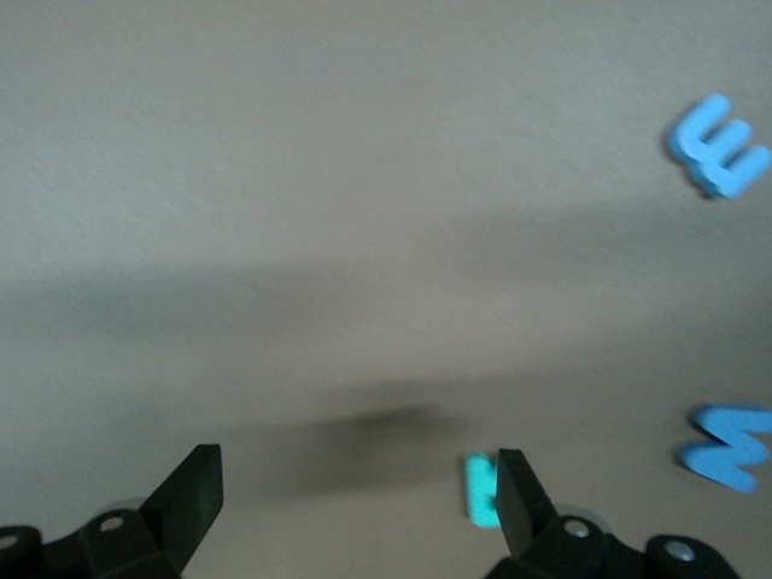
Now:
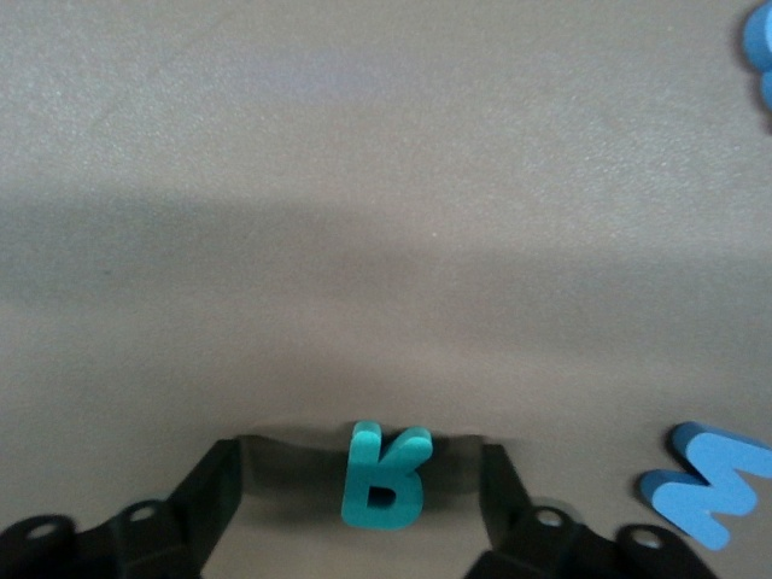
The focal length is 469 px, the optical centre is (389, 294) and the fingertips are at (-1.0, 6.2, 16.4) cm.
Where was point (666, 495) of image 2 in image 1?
[698, 458]
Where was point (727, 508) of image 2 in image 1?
[748, 460]
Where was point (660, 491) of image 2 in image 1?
[693, 457]
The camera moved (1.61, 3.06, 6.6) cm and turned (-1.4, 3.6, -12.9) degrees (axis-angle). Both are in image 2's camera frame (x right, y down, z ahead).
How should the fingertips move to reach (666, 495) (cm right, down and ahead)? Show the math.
Match in image 1: (698, 458)
Lens distortion: small
With the camera's turn undone = (698, 458) rotated by (1.4, -3.6, 12.9) degrees = (614, 498)
Shift in x = 614 − 666 = -52 px
Pixels from centre = 614 − 389 = 225 px
Depth = (focal length × move right − pixels from centre × move ahead) ÷ shift = (469 × 1.61 − 225 × 6.6) ÷ (-52) = (755.09 − 1485) ÷ (-52) = -729.91 ÷ (-52) = 14.0 cm
Right of the camera = (x − centre x) × depth ÷ focal length = (666 − 389) × 14.0 ÷ 469 = 8.3 cm
Down from the camera = (y − centre y) × depth ÷ focal length = (495 − 294) × 14.0 ÷ 469 = 6.0 cm
From the fingertips = (right, down, depth) − fingertips = (8.3, 6.0, 14.0) − (-1.0, 6.2, 16.4) = (9.3, -0.2, -2.4) cm
Between the fingers? no
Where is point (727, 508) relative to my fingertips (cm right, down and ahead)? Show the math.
Match in image 1: (748, 460)
Lens distortion: small
With the camera's turn undone = (748, 460) rotated by (1.4, -3.6, 12.9) degrees = (659, 509)
Shift in x = 659 − 727 = -68 px
Pixels from centre = 659 − 389 = 270 px
Depth = (focal length × move right − pixels from centre × move ahead) ÷ shift = (469 × 1.61 − 270 × 6.6) ÷ (-68) = (755.09 − 1782) ÷ (-68) = -1026.91 ÷ (-68) = 15.1 cm
Right of the camera = (x − centre x) × depth ÷ focal length = (727 − 389) × 15.1 ÷ 469 = 10.9 cm
Down from the camera = (y − centre y) × depth ÷ focal length = (508 − 294) × 15.1 ÷ 469 = 6.9 cm
From the fingertips = (right, down, depth) − fingertips = (10.9, 6.9, 15.1) − (-1.0, 6.2, 16.4) = (11.9, 0.7, -1.3) cm
Between the fingers? no
